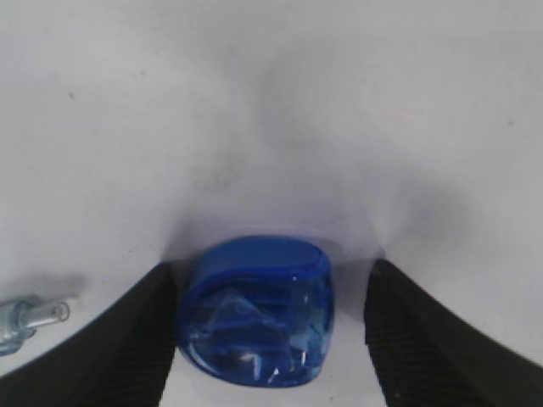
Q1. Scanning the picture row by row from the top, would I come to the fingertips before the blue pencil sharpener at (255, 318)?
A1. Yes.

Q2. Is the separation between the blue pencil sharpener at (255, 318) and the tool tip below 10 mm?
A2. No.

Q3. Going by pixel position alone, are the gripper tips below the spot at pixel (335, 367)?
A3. No.

